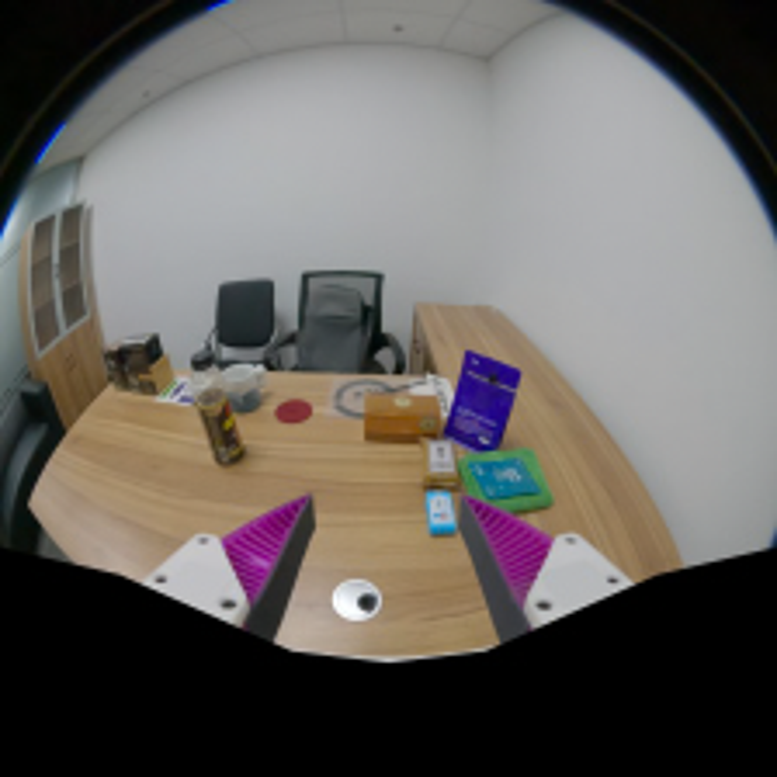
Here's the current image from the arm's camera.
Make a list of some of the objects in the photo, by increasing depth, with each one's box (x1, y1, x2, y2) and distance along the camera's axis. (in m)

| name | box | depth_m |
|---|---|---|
| blue and white box | [427, 489, 458, 534] | 0.448 |
| brown bottle | [191, 364, 246, 465] | 0.463 |
| green packet | [458, 447, 555, 513] | 0.478 |
| brown small box | [420, 437, 461, 489] | 0.550 |
| purple package | [444, 350, 520, 451] | 0.579 |
| brown small box | [364, 392, 441, 444] | 0.597 |
| red round coaster | [274, 399, 312, 423] | 0.697 |
| brown small box | [135, 354, 173, 395] | 0.701 |
| black office chair | [267, 271, 406, 375] | 1.362 |
| black office chair | [191, 278, 278, 368] | 1.559 |

